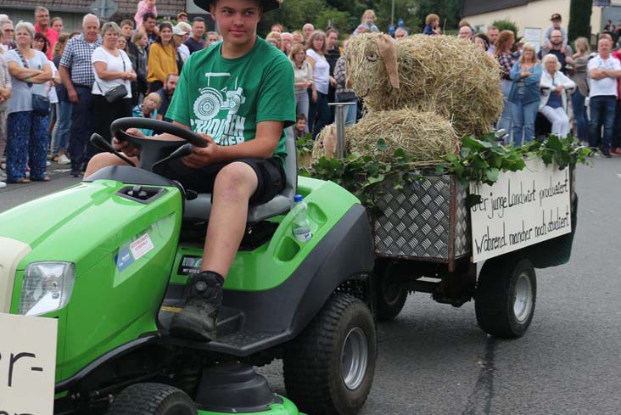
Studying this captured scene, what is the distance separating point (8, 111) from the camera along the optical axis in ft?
47.9

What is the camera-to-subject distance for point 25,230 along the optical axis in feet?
13.5

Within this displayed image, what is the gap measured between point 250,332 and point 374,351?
91 centimetres

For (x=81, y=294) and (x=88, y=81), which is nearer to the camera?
(x=81, y=294)

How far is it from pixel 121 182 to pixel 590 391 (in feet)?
9.39

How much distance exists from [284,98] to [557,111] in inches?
530

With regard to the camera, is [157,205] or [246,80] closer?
[157,205]

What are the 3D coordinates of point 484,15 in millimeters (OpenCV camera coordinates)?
(11011, -12105, 72596)

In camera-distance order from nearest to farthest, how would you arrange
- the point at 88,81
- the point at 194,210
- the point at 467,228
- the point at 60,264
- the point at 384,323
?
1. the point at 60,264
2. the point at 194,210
3. the point at 467,228
4. the point at 384,323
5. the point at 88,81

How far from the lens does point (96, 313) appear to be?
4.07 meters

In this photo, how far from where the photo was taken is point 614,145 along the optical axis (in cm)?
2229

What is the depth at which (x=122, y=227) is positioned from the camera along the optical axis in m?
4.21

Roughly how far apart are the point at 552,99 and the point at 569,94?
3089 mm

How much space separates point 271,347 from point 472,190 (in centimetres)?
200

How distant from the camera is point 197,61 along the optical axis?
5387 millimetres

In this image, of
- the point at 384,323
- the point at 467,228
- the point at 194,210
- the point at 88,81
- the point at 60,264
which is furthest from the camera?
the point at 88,81

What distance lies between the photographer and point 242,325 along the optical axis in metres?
4.86

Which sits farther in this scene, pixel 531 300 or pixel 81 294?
pixel 531 300

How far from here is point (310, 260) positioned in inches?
200

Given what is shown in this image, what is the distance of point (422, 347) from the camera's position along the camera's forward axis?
274 inches

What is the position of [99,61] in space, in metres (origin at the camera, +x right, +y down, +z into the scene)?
(-2.69, -1.86, 14.77)

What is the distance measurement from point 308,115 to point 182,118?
13.5 m

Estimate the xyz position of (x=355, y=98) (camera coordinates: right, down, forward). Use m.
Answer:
(0.32, -0.77, 8.07)
